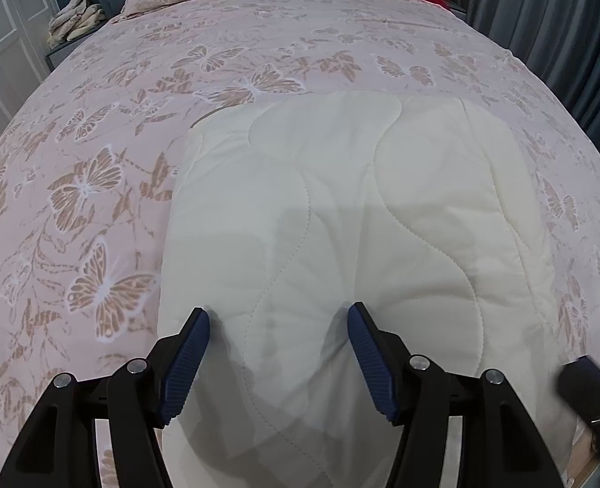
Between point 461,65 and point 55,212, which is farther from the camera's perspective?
point 461,65

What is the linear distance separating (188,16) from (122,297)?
0.91 m

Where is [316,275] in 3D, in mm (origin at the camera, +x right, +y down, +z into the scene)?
(8, 14, 127)

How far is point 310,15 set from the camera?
1.877ft

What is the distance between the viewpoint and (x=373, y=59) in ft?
1.41

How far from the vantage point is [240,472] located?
9.1 cm

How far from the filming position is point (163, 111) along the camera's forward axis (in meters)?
0.34

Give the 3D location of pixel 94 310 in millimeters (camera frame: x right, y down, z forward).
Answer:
(-192, 64, 202)

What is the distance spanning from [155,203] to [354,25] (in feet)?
2.18

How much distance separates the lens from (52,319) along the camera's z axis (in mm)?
191

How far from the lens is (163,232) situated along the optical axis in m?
0.24

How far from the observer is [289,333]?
11.7cm

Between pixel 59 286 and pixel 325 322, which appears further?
pixel 59 286

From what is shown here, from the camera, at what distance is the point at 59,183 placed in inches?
10.95

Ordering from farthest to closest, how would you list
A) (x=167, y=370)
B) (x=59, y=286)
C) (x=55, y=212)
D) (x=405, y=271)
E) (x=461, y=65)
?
(x=461, y=65) → (x=55, y=212) → (x=59, y=286) → (x=405, y=271) → (x=167, y=370)

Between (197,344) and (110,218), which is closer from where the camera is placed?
(197,344)

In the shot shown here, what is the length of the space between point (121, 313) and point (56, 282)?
10.6 centimetres

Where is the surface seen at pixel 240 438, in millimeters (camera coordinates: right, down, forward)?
(-24, 86, 98)

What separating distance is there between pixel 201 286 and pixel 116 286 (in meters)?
0.15

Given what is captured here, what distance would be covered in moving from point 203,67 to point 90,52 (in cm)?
63.3

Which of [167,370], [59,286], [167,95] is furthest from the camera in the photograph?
[167,95]

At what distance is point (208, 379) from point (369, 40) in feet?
2.19

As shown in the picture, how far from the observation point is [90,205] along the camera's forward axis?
0.26 metres
